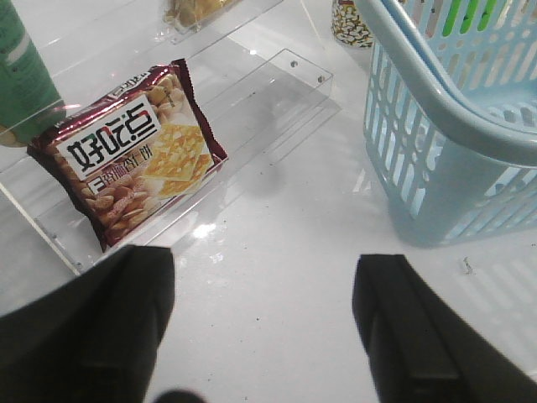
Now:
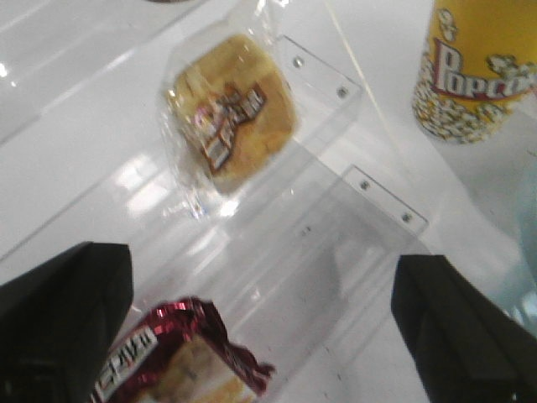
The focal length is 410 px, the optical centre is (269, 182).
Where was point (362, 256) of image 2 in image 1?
[291, 107]
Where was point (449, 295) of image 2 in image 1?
on the gripper
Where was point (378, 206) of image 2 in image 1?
[304, 82]
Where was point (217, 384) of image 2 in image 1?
[187, 126]
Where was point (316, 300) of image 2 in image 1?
[258, 130]
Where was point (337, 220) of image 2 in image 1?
[275, 89]
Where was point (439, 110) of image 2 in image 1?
[345, 19]
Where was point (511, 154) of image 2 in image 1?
hidden
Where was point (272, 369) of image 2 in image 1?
[226, 157]
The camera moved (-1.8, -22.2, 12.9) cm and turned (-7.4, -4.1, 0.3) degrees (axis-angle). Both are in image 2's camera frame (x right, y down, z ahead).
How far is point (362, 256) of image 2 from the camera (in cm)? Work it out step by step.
In image 1: (291, 107)
Lens distortion: small
With the camera's turn undone = (291, 107) rotated by (7.4, 4.1, -0.3) degrees = (321, 50)
Disparity in y = 50 − 256 = -206 px
Pixels from centre = 50 − 182 = -132 px
Depth = (focal length × move down − pixels from centre × move ahead) / disparity = (410 × (-22.2) − (-132) × 12.9) / (-206) = (-9102 − (-1702.8)) / (-206) = -7399.2 / (-206) = 35.9 cm
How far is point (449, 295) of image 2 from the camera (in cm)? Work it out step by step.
In image 1: it moves with the camera, so can't triangulate
Depth by eye ≈ 9.0 cm
